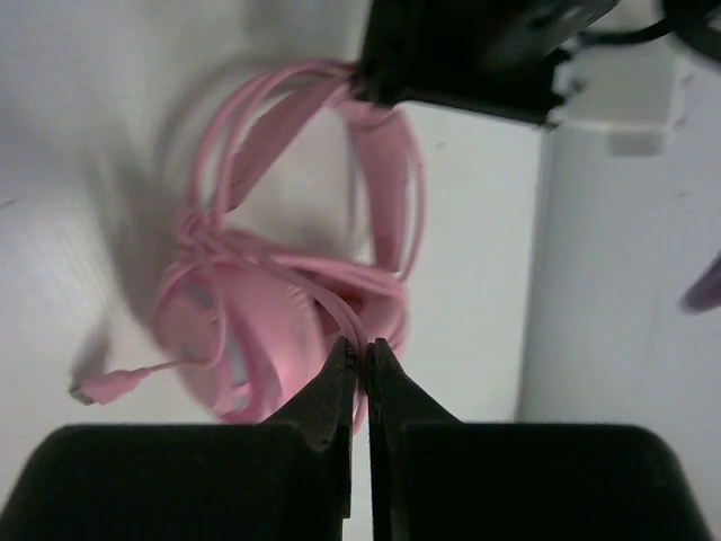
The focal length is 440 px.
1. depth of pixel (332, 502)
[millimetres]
About 57mm.
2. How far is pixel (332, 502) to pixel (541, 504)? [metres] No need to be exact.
About 0.03m.
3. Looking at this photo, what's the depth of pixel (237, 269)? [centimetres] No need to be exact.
About 21cm.
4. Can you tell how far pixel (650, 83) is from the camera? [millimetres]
About 193mm.
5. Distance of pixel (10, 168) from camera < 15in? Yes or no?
Yes.
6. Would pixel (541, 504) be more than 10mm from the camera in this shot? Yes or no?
Yes.
